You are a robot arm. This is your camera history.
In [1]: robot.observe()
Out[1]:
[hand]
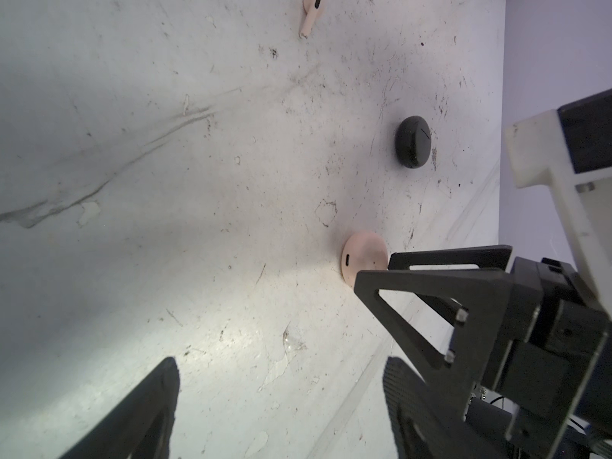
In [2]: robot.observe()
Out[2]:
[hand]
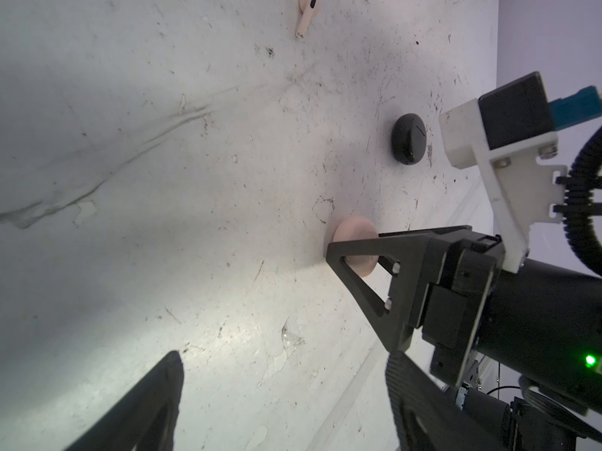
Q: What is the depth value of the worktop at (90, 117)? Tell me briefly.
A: Looks like 10.3 cm.
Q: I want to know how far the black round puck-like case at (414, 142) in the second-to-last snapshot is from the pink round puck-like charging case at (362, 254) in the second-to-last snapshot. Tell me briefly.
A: 11.9 cm
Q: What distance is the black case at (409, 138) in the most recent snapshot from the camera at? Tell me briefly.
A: That's 25.9 cm.
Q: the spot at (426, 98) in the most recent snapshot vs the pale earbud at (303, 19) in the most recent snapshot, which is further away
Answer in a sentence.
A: The spot at (426, 98) in the most recent snapshot is further away.
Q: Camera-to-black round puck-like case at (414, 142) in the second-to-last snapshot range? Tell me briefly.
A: 26.3 cm from the camera.
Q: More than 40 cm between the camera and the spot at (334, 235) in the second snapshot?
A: no
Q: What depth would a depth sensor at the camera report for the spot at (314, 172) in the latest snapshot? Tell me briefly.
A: About 19.6 cm from the camera.
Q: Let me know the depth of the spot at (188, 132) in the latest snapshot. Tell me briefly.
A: Its depth is about 13.1 cm.
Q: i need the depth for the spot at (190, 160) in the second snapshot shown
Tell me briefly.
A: It's about 13.2 cm away.
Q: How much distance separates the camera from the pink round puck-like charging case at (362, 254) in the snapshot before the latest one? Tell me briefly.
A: It's roughly 23.4 cm from the lens.
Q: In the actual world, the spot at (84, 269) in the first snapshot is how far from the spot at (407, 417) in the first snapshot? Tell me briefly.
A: Looks like 13.3 cm.
